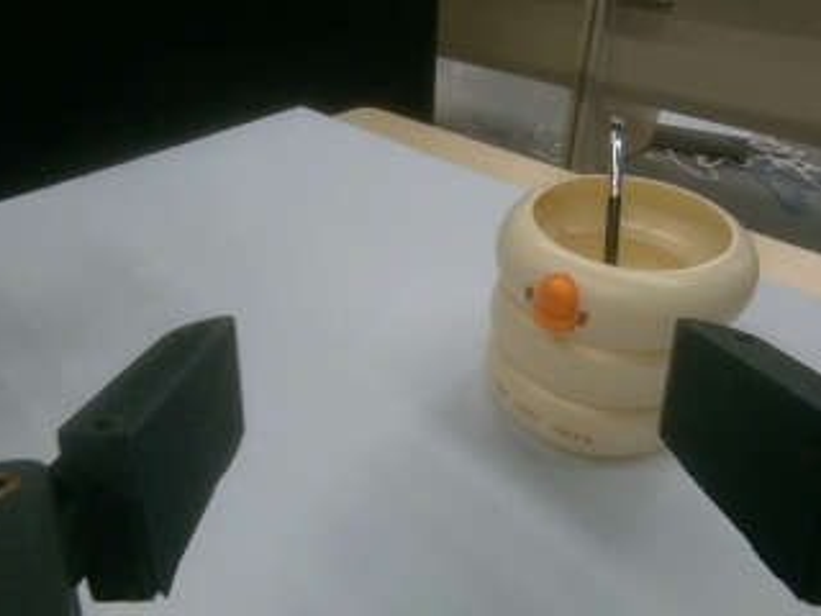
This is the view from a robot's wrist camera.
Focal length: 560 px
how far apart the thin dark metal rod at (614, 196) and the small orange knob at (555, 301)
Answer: 3 inches.
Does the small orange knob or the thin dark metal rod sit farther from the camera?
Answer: The thin dark metal rod.
